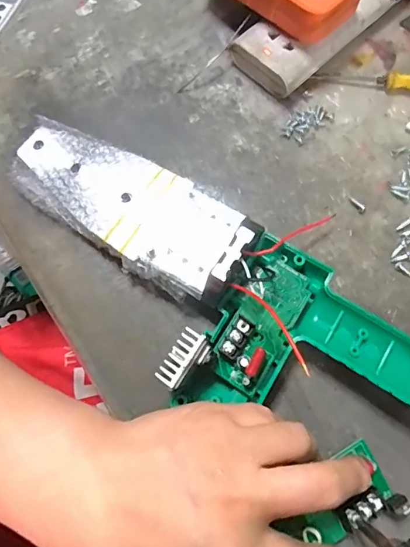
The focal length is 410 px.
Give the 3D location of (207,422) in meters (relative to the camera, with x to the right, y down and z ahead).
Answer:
(0.001, 0.072, 0.214)

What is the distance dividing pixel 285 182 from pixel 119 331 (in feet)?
0.520

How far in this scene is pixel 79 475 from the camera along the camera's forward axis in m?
0.201

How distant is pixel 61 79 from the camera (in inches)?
12.69

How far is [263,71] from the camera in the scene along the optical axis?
0.993 ft

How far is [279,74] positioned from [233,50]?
4.8 cm

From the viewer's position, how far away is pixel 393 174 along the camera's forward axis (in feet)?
0.968

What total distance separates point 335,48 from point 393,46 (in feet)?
0.197

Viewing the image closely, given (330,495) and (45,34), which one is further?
(45,34)

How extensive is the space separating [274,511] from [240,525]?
0.052 feet

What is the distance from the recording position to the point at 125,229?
267 millimetres

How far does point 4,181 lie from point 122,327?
14.0cm

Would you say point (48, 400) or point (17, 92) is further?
point (17, 92)

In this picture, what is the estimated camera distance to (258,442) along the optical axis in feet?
0.685

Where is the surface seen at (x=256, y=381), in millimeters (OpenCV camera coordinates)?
(31, 61, 250)

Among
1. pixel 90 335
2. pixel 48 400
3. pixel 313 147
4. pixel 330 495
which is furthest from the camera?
pixel 313 147

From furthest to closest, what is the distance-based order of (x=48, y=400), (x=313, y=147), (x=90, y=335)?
(x=313, y=147) → (x=90, y=335) → (x=48, y=400)

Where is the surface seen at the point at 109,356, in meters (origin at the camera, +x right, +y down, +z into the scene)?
(-0.061, 0.051, 0.274)

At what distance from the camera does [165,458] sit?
0.668ft

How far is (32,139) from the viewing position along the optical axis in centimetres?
29.4

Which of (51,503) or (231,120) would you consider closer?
(51,503)

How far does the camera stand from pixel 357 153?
0.302 m
